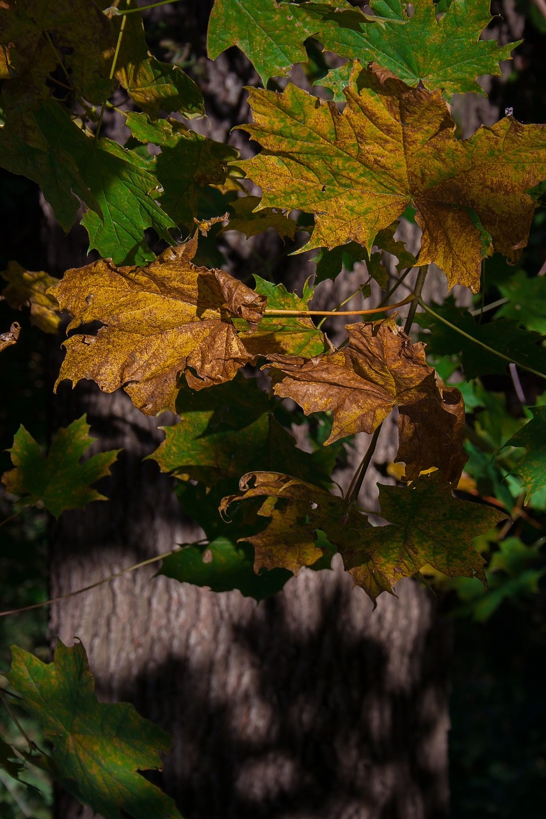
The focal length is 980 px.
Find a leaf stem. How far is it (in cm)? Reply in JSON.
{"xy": [335, 311], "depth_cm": 50.9}
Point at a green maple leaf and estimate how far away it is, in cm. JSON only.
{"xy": [230, 437], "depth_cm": 58.3}
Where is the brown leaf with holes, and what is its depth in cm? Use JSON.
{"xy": [155, 326], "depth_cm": 45.5}
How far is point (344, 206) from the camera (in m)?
0.454
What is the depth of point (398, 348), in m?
0.440
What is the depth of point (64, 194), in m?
0.490
